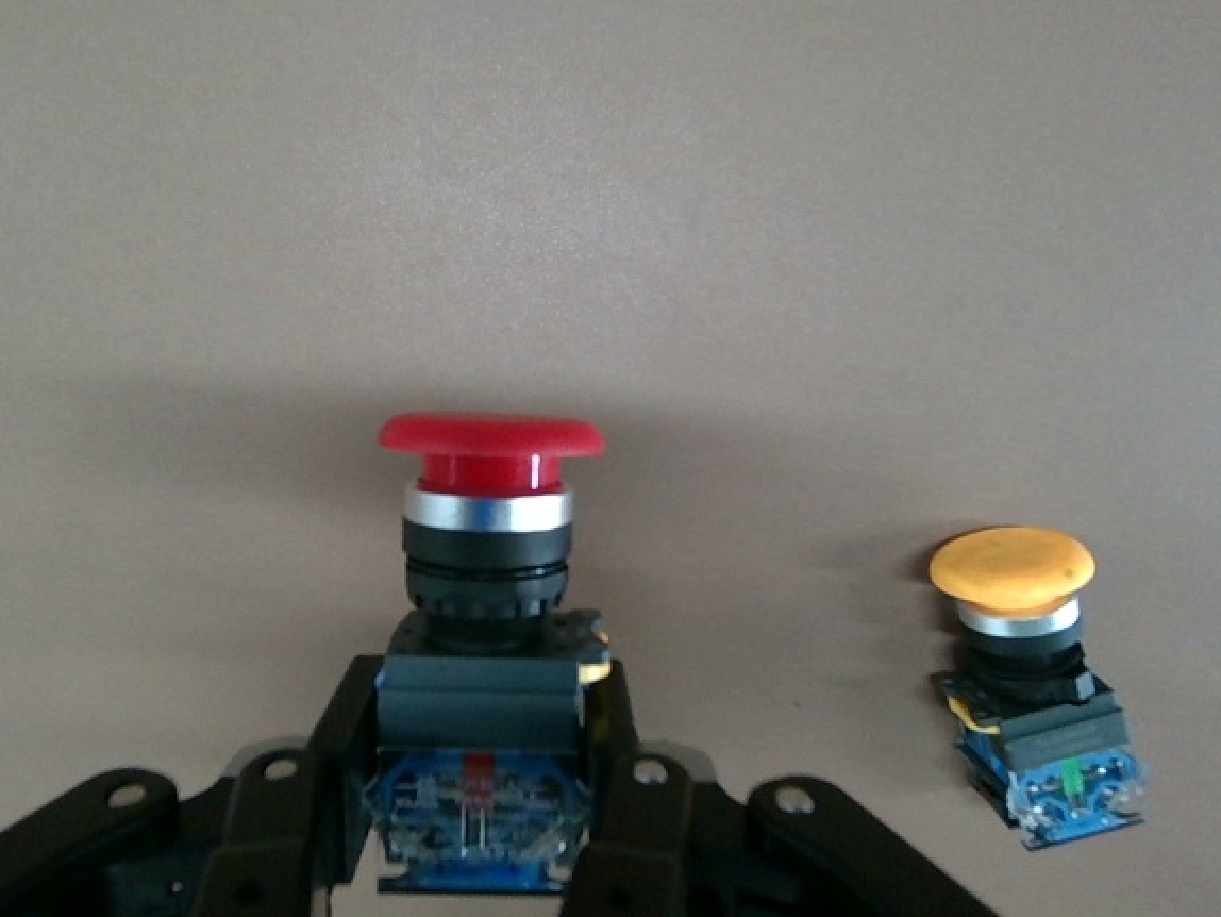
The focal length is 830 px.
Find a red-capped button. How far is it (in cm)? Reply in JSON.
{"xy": [477, 454], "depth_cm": 14.1}
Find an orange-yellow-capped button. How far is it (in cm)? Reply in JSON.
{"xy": [1015, 571], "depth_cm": 21.5}
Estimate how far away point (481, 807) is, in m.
0.13
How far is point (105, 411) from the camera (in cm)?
23.2
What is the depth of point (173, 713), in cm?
24.2
